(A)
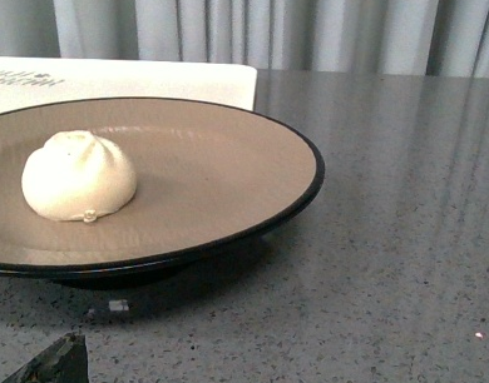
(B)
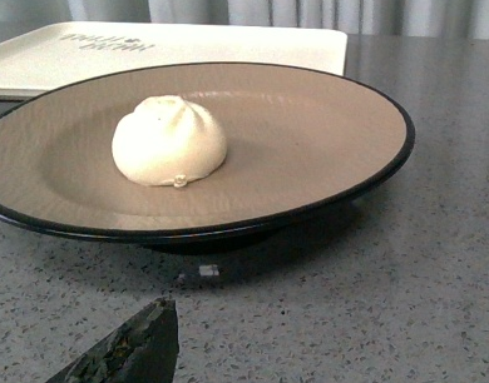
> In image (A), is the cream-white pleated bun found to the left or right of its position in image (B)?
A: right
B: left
B
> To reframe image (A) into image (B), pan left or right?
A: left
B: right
A
